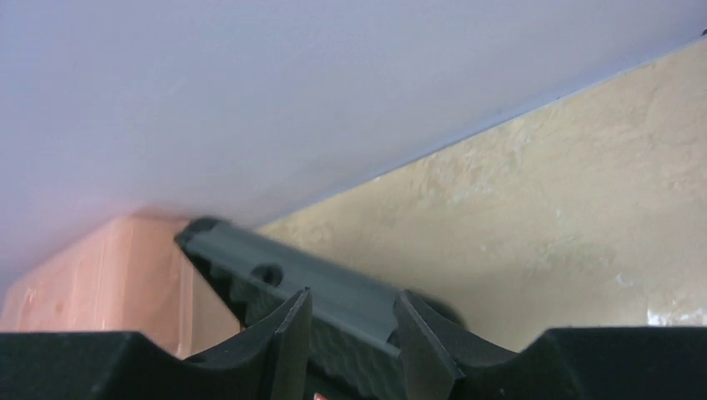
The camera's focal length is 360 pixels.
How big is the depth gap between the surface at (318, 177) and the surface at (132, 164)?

9.7 cm

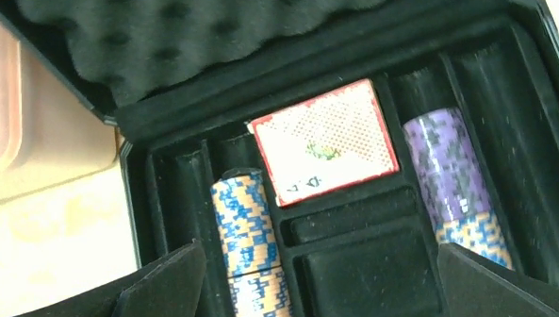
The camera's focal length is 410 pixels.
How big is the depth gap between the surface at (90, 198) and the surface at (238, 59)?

10.7 cm

